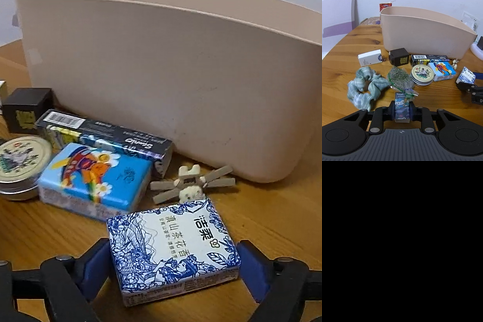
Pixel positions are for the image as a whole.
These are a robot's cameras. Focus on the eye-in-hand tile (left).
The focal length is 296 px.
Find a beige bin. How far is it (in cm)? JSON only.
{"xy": [178, 74], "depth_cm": 17.5}
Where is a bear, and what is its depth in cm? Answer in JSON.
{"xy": [192, 183], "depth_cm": 19.7}
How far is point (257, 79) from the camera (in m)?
0.155
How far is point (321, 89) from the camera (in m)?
0.153
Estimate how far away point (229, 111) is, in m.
0.179
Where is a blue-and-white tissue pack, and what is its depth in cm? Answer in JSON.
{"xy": [175, 251], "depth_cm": 13.5}
